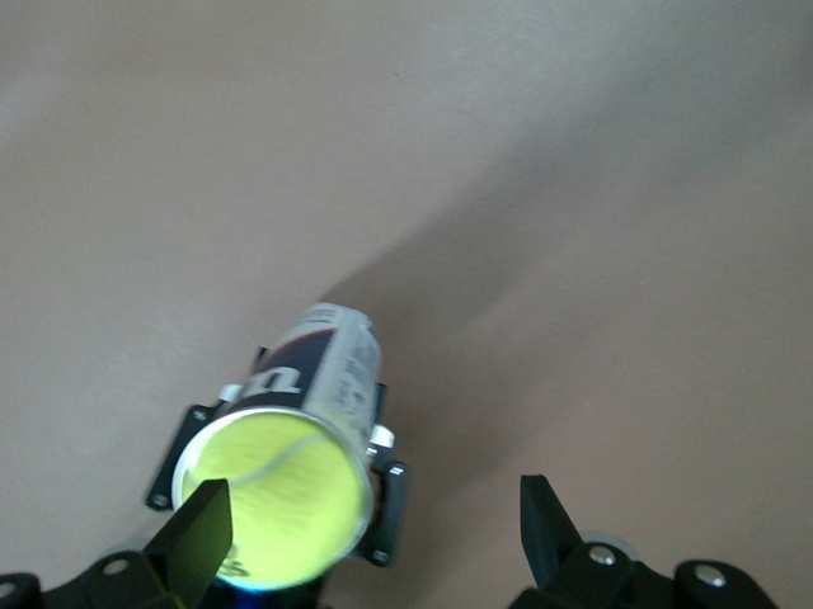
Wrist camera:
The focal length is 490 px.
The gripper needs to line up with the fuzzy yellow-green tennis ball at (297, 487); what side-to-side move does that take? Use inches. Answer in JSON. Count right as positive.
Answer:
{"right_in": -1.2}
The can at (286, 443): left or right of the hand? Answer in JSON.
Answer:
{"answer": "left"}
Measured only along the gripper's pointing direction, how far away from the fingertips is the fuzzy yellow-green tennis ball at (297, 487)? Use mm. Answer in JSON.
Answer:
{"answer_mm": 22}
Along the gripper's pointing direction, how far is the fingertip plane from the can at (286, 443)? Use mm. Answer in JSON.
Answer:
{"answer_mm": 23}
